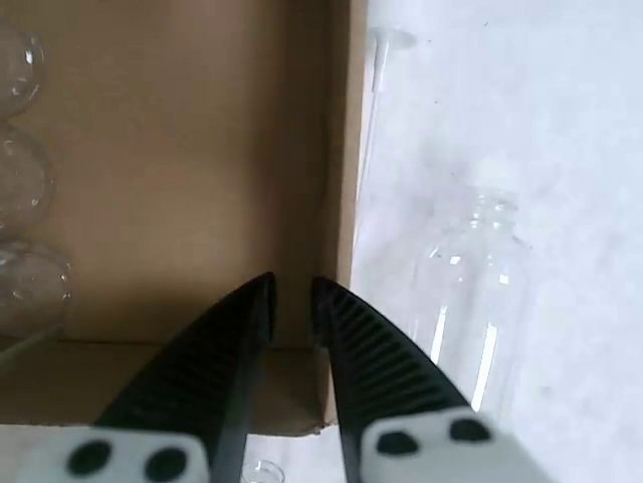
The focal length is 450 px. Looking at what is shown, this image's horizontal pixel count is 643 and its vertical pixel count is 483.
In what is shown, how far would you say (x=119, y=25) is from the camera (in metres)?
0.166

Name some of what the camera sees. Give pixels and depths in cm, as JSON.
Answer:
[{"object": "loose bottle", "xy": [482, 292], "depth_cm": 18.6}, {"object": "cardboard box", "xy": [202, 151], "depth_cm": 17.4}]

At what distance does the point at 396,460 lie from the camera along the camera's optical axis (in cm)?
7.4

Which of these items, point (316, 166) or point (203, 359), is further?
point (316, 166)

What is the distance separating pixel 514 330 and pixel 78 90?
0.640 feet

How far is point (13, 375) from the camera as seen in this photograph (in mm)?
150

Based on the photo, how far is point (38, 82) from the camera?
0.551 feet

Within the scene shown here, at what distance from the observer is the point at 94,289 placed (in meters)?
0.179

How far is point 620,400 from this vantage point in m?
0.195

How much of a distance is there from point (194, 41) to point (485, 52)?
0.356ft

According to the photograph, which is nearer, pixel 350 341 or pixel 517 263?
pixel 350 341

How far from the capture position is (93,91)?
170 mm

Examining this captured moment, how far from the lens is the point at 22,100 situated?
6.63 inches

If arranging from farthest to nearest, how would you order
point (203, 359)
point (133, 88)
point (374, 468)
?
point (133, 88) > point (203, 359) > point (374, 468)

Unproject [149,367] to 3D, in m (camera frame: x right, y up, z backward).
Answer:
(-0.038, -0.026, -0.096)

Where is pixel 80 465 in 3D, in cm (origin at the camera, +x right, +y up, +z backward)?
(-3.9, -3.4, -7.0)

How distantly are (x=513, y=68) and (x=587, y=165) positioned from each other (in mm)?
48
